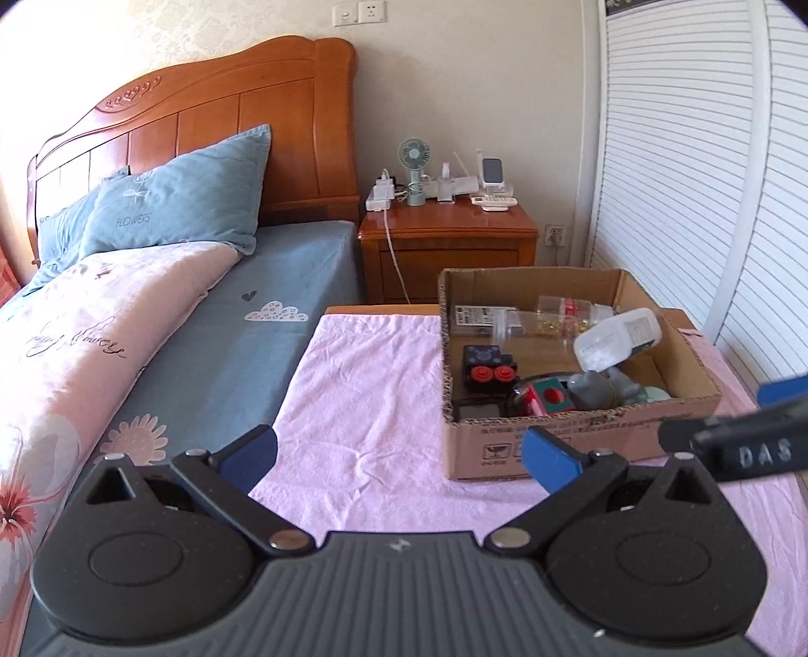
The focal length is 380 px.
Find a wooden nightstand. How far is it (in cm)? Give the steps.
Pixel: (445, 238)
Edge pixels: (362, 258), (537, 240)
Apparent size = √((537 - 362)² + (258 - 240)²) = 176 px
Actual size ≈ 47.7 cm
Distance from the camera = focal length · actual size / apparent size = 380 · 47.7 / 176 = 103.0 cm
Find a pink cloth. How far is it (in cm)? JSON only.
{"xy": [364, 394], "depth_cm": 39.2}
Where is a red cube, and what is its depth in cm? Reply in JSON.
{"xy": [548, 397], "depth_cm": 29.4}
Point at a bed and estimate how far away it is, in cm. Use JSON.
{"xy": [156, 312], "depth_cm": 60.2}
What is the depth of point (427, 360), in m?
0.429
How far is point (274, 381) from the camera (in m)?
0.549
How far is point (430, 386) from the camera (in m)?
0.396
